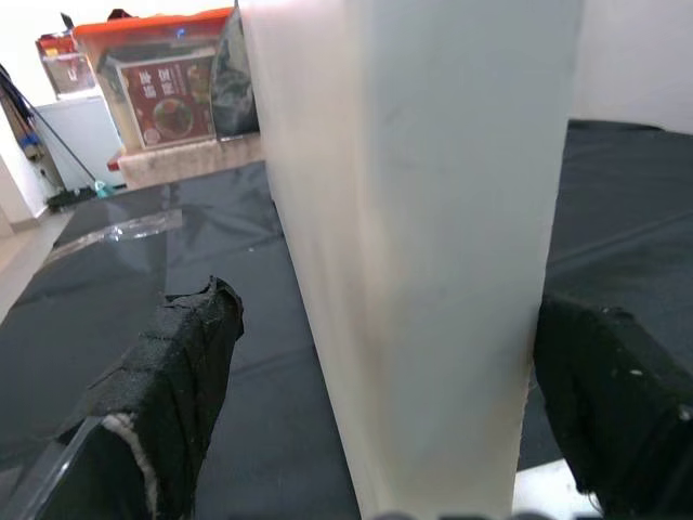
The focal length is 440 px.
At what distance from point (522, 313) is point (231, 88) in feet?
3.547

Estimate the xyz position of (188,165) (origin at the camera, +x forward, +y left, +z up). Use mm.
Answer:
(1064, 390, 226)

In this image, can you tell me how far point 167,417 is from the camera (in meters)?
0.065

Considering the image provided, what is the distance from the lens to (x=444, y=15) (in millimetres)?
57

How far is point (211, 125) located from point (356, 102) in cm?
110.8

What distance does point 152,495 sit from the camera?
0.206ft

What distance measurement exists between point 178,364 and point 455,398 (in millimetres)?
54

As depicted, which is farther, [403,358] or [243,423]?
[243,423]

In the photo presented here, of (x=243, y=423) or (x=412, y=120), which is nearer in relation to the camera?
(x=412, y=120)

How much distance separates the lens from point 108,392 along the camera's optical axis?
61 mm

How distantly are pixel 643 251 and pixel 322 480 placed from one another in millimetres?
295

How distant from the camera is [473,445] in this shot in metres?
0.095

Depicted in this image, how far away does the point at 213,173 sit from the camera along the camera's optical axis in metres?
0.745

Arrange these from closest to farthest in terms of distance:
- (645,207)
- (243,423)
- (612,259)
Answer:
(243,423)
(612,259)
(645,207)

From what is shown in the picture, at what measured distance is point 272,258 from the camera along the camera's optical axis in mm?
415

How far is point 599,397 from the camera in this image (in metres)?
0.071

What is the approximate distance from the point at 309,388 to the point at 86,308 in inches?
9.60

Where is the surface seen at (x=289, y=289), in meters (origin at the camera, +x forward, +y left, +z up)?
(0.357, 0.049, -0.025)

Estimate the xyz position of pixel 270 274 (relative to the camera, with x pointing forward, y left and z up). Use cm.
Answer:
(38.6, 7.0, -1.4)

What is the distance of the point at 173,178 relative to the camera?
1.060 metres

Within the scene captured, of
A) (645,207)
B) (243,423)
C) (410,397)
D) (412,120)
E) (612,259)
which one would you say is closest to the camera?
(412,120)

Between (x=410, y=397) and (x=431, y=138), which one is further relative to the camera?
(x=410, y=397)
